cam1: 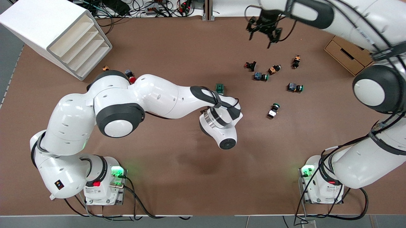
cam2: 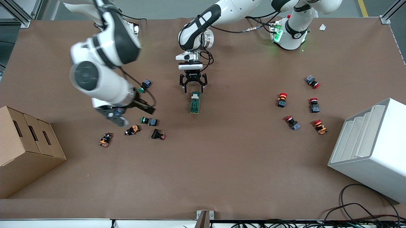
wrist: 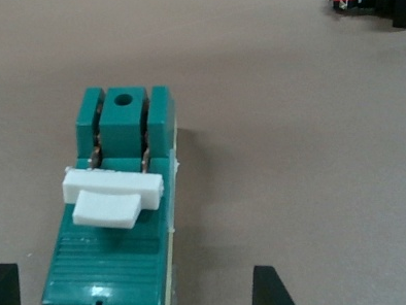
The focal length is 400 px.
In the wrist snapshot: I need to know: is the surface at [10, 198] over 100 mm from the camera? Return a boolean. True
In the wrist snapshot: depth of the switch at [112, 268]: 144 mm.
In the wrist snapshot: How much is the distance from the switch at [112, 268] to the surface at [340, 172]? 129 mm.
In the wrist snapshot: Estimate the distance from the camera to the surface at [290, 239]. 187 mm.
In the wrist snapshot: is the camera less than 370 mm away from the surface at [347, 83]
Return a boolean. True
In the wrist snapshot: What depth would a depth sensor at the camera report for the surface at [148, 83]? 267 mm.
